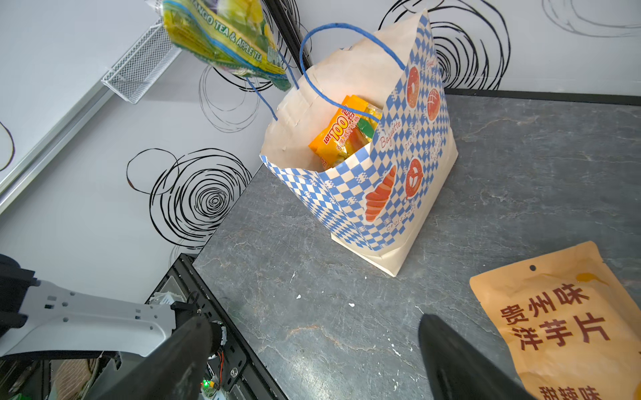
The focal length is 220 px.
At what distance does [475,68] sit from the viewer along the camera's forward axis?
0.516 meters

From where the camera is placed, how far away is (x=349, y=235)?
35.6cm

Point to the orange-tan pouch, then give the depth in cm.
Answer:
(562, 322), 28.0 cm

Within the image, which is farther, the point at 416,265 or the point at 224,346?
the point at 224,346

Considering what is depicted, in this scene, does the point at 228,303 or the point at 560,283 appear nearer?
the point at 560,283

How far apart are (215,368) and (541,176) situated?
27.73 inches

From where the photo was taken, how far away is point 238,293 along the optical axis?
1.799ft

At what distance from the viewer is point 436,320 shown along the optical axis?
8.6 cm

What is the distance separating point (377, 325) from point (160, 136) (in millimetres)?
651

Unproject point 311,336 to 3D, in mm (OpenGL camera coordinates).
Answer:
(-3, -246, -427)

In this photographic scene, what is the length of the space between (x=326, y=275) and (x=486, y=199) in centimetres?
33.0

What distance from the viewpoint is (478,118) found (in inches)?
19.00

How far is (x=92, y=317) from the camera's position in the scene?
303 mm

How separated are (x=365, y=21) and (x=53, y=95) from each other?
705 mm

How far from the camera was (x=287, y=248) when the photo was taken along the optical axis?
0.546m

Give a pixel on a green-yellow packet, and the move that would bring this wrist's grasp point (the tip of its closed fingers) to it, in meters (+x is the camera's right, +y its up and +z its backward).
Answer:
(225, 37), offset (-0.065, 0.164, -0.076)

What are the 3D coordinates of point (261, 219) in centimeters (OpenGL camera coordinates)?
(-14.4, -5.6, -63.0)

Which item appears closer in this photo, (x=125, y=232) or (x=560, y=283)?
(x=560, y=283)

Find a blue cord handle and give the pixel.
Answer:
(339,25)

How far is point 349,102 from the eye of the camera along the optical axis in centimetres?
44.3
